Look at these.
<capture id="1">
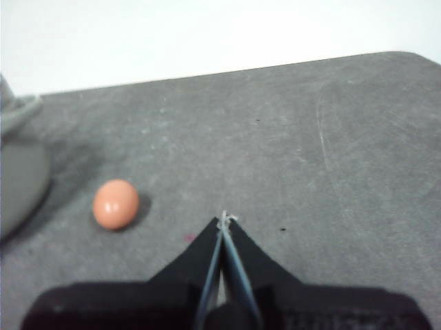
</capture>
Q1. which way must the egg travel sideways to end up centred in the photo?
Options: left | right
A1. right

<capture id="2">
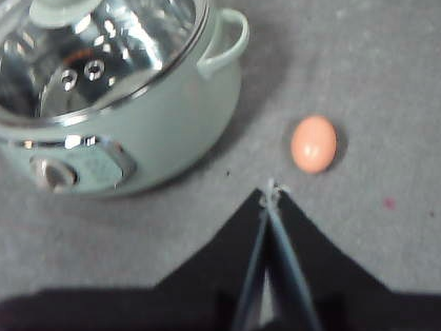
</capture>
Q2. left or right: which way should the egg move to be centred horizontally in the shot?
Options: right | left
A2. left

